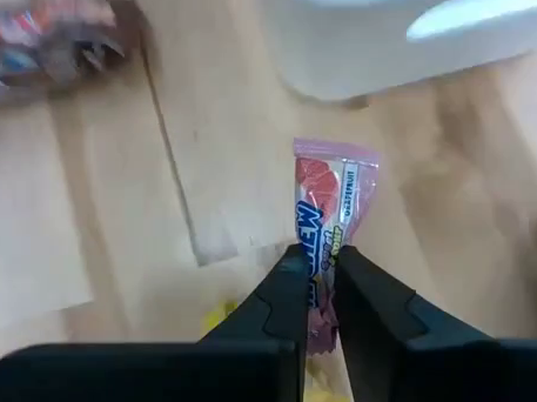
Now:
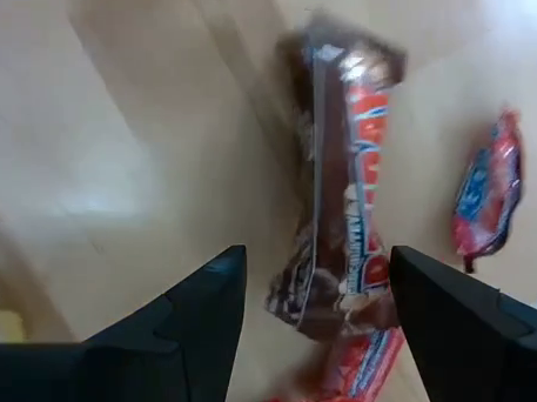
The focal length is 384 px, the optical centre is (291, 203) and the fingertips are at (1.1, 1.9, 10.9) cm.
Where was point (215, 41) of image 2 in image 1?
[495, 214]
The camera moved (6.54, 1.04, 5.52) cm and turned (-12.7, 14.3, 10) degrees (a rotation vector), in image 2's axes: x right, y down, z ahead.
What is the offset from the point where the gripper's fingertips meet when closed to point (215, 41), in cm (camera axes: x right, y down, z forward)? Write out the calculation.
Same point in image 1: (495, 214)
Lens distortion: small
Corrected for the turn = (495, 214) rotated by (12.7, -14.3, -10) degrees = (380, 105)
Shift in x = 380 − 215 = 165 px
Pixels from centre = 380 − 291 = 89 px
Depth = (focal length × move right − pixels from centre × move ahead) ÷ shift = (384 × 6.54 − 89 × 5.52) ÷ 165 = (2511.36 − 491.28) ÷ 165 = 2020.08 ÷ 165 = 12.2 cm
Right of the camera = (x − centre x) × depth ÷ focal length = (215 − 291) × 12.2 ÷ 384 = -2.4 cm
Down from the camera = (y − centre y) × depth ÷ focal length = (41 − 203) × 12.2 ÷ 384 = -5.1 cm
Offset = (right, down, depth) − fingertips = (-2.4, -5.1, 12.2) − (1.1, 1.9, 10.9) = (-3.5, -7.0, 1.3) cm
Between the fingers? no
